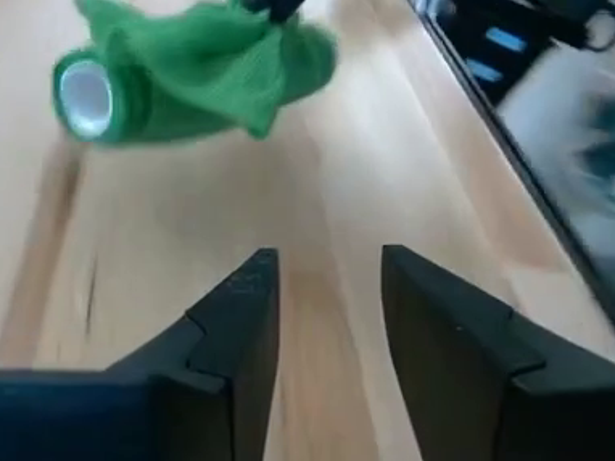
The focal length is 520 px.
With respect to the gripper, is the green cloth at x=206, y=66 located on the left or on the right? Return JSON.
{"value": "left"}
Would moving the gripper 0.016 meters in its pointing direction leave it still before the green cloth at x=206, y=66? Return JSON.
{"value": true}
